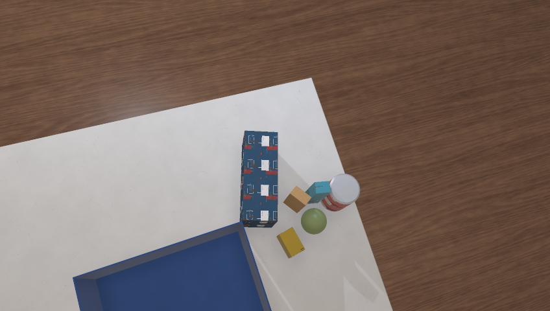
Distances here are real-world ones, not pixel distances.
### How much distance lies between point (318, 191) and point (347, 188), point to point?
8.0 cm

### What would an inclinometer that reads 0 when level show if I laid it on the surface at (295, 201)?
89°

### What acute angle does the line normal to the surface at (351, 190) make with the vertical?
0°

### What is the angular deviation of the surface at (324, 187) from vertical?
90°

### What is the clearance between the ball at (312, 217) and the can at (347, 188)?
2.1 cm

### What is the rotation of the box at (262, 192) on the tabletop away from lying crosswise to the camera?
90°

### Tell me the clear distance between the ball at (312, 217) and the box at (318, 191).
1.7 cm

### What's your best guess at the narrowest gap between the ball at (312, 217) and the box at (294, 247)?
2.5 cm

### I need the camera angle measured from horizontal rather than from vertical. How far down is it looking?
72°

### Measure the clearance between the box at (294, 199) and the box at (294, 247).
4.4 cm

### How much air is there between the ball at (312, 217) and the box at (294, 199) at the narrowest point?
1.1 cm

